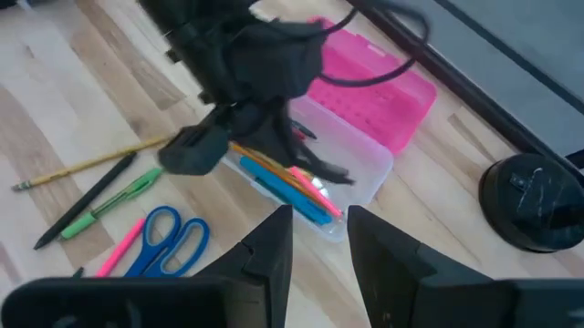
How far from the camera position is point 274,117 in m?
0.26

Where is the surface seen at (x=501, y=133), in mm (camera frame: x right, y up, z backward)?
(306, 48, -431)

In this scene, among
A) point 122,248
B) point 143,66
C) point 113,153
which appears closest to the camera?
point 122,248

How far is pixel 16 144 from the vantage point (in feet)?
1.20

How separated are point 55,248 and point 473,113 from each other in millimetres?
572

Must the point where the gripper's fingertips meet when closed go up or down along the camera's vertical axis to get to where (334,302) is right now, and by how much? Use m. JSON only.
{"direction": "down", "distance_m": 0.135}

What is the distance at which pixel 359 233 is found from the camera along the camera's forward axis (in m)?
0.09

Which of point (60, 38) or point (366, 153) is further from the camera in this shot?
point (60, 38)

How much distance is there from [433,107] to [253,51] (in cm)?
33.1

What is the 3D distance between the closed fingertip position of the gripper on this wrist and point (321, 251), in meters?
0.26

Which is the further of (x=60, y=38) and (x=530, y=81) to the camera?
(x=530, y=81)

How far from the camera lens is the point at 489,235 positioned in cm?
37.4

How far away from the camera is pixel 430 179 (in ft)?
1.30

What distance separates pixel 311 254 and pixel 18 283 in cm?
31.3

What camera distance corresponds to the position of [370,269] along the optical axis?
8.3cm

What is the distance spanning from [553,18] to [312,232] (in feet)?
7.78

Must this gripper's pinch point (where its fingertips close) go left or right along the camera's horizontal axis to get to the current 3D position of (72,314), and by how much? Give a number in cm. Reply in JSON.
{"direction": "left", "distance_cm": 3.8}

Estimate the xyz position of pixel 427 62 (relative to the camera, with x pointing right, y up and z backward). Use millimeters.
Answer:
(210, 161, -459)

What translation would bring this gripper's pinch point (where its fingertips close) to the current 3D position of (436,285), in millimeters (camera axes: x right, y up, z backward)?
(16, -4, 55)

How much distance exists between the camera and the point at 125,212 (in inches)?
13.60

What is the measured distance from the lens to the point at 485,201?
1.244ft

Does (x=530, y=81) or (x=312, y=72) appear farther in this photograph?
(x=530, y=81)

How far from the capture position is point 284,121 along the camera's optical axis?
0.878 ft

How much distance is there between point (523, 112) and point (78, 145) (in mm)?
1898

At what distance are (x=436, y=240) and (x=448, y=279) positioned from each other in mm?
350

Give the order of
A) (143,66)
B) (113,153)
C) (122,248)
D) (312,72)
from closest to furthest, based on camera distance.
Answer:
(312,72)
(122,248)
(113,153)
(143,66)

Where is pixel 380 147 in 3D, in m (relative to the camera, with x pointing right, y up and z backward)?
(0.107, 0.023, -0.361)
